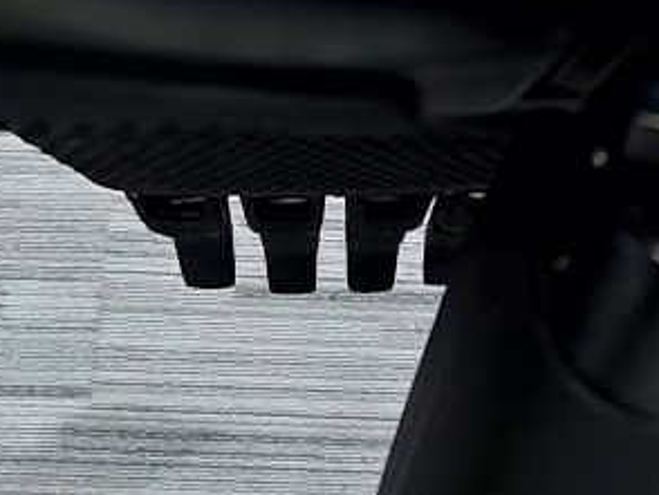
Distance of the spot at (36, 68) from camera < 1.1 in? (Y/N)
N
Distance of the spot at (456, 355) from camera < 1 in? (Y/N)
N
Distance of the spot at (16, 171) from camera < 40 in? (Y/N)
Y
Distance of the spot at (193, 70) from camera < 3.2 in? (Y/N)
Y
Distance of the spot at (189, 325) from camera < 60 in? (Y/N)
Y
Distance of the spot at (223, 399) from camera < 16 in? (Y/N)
N
